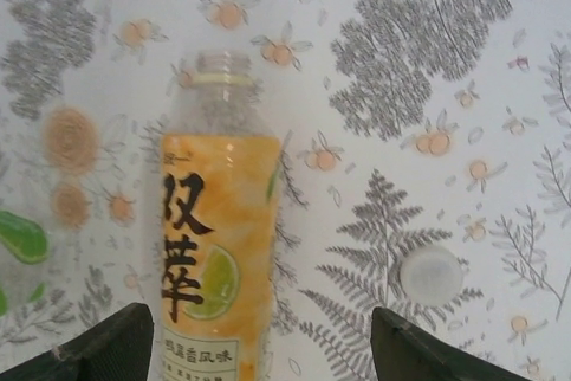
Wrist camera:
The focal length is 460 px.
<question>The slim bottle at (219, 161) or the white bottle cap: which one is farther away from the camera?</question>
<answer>The white bottle cap.</answer>
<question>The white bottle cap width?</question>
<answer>33 mm.</answer>
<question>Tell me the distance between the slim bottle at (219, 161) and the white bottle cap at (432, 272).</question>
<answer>135 mm.</answer>
